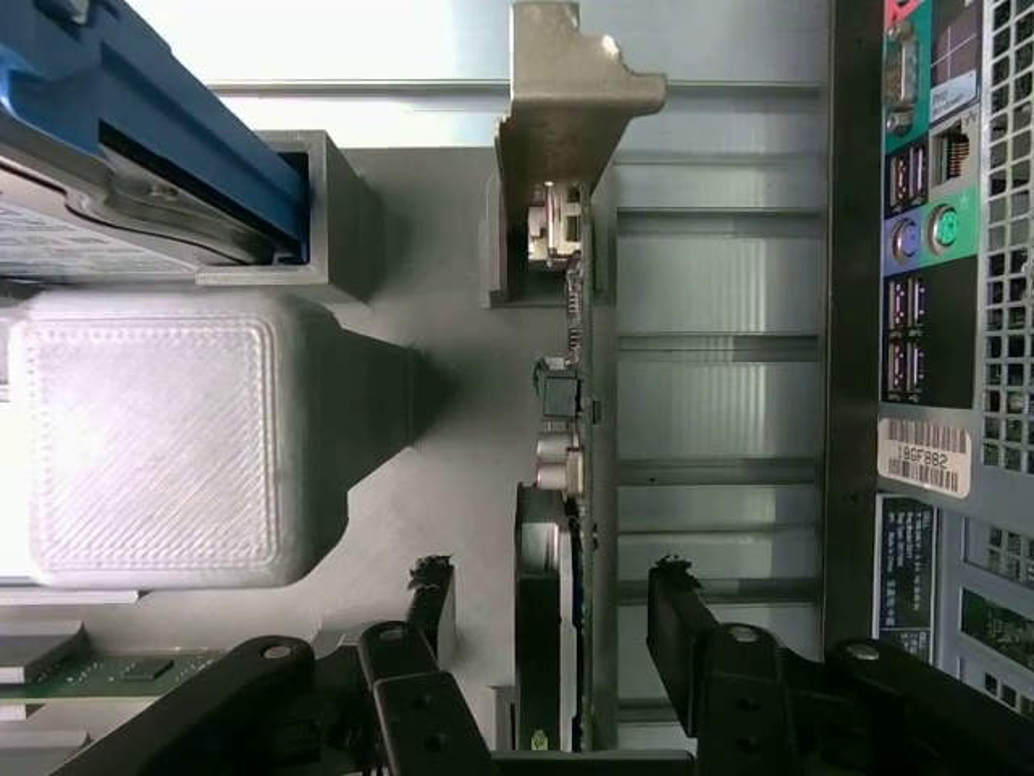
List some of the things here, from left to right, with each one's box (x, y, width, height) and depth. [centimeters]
1. blue plastic device: [0, 0, 309, 251]; 7.4 cm
2. green circuit board: [0, 652, 221, 51]; 18.3 cm

